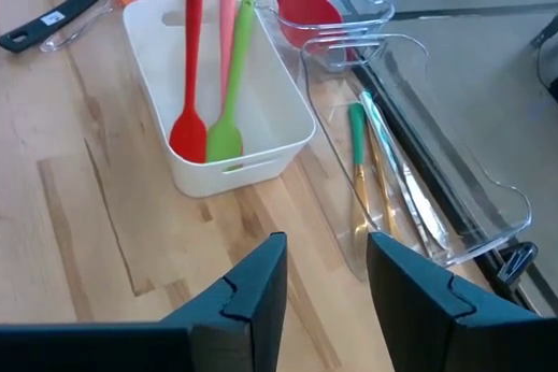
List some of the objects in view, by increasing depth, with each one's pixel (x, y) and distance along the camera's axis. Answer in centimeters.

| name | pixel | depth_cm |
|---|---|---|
| red silicone spoon | [188, 136] | 35.0 |
| green silicone spatula | [225, 141] | 36.1 |
| pink utensil | [225, 49] | 37.4 |
| gold utensil | [357, 265] | 37.6 |
| white plastic bin | [274, 119] | 39.9 |
| silver knife | [419, 208] | 43.4 |
| clear plastic tray | [471, 213] | 43.9 |
| gold utensil | [374, 146] | 44.8 |

